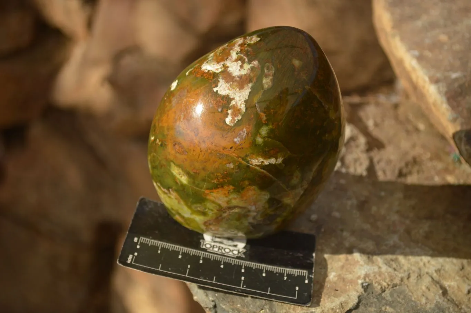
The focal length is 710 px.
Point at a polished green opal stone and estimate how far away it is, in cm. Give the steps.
Position in the image: (247, 135)
Opposite edges: (184, 225), (313, 40)
Apparent span = √((313 − 184)² + (225 − 40)²) = 226 px
True span ≈ 9.7 cm
Distance from the camera = focal length × true span / apparent span = 710 × 9.7 / 226 = 30.5 cm
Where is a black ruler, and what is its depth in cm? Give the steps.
Position in the image: (221, 257)
Opposite edges: (126, 237), (311, 276)
Apparent span = √((311 − 126)² + (276 − 237)²) = 189 px
True span ≈ 8.9 cm
Distance from the camera = focal length × true span / apparent span = 710 × 8.9 / 189 = 33.4 cm
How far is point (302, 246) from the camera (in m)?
0.343
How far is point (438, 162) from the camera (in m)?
0.404
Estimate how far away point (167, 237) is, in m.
0.342
